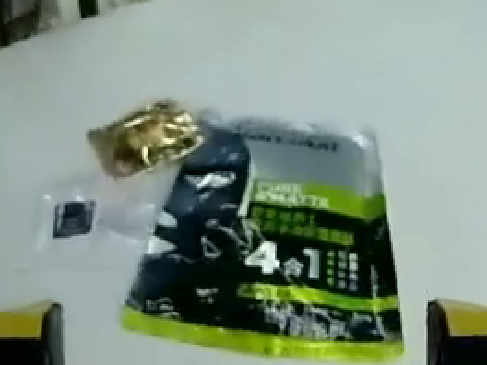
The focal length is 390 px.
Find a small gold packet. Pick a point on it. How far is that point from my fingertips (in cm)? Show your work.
Where the fingertips would meet: pixel (277, 295), depth ≈ 12.8 cm
Small gold packet: pixel (159, 133), depth ≈ 24.4 cm
Forward = object depth − fingertip depth = 24.4 − 12.8 = 11.6 cm
Right of the fingertips ≈ -6.5 cm
Down from the fingertips ≈ -5.7 cm
Total distance = √(forward² + right² + down²) = √(11.6² + (-6.5)² + (-5.7)²) = 14.5 cm
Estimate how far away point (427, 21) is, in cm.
46.8
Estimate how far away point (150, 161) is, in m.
0.23
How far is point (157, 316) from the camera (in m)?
0.15
